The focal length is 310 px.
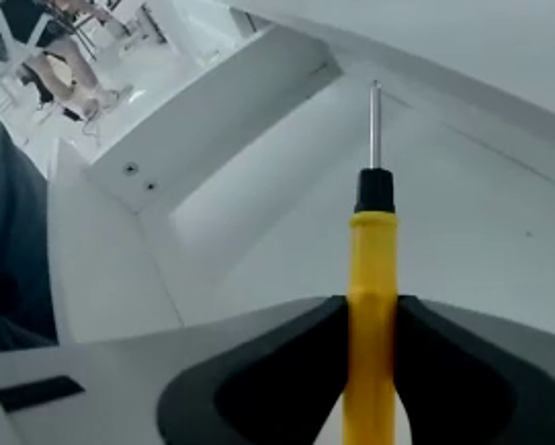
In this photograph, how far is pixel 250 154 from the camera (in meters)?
0.336

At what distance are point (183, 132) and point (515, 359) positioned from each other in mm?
344

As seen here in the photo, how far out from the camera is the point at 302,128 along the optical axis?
0.322 meters

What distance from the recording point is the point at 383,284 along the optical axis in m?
0.111

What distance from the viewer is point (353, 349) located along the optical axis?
0.112 meters

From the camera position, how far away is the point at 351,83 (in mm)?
323

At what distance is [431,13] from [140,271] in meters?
0.315

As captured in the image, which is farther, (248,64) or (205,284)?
(248,64)

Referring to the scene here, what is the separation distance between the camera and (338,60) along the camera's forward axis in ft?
1.063

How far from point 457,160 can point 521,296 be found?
121 millimetres

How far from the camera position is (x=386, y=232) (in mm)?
113

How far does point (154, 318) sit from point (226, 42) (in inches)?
14.54

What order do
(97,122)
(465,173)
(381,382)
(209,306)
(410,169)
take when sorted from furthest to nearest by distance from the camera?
1. (97,122)
2. (209,306)
3. (410,169)
4. (465,173)
5. (381,382)

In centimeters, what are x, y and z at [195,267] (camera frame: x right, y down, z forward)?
(-7.5, 4.2, 30.0)

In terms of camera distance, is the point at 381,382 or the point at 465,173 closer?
the point at 381,382

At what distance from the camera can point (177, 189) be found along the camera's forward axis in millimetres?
363

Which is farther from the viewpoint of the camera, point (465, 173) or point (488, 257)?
point (465, 173)

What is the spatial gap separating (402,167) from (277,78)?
19.2cm

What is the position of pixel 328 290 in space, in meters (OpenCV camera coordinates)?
(0.036, 0.051, 0.233)

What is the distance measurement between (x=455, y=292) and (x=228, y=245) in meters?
0.196

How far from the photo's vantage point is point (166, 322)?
0.266m

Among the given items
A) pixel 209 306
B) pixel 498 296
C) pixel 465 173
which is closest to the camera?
pixel 498 296

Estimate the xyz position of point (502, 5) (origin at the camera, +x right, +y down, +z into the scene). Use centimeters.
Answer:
(12.4, -12.4, 11.5)
